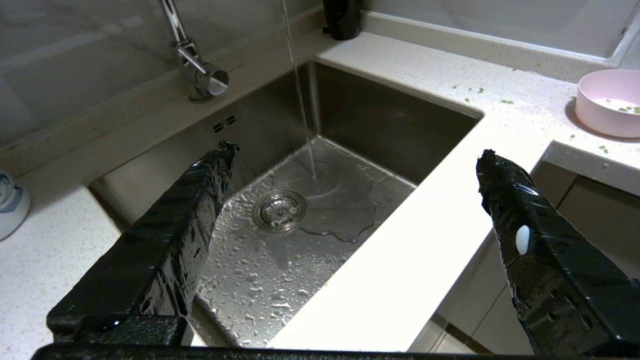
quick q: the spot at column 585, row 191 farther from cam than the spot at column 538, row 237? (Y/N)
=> Y
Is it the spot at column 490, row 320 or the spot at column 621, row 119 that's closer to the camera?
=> the spot at column 621, row 119
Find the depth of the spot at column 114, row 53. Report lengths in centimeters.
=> 56.7 centimetres
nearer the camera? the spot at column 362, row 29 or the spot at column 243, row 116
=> the spot at column 243, row 116
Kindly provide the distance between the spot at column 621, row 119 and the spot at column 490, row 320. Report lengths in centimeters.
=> 52.1 centimetres
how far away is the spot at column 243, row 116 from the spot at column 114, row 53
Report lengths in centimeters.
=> 24.2 centimetres
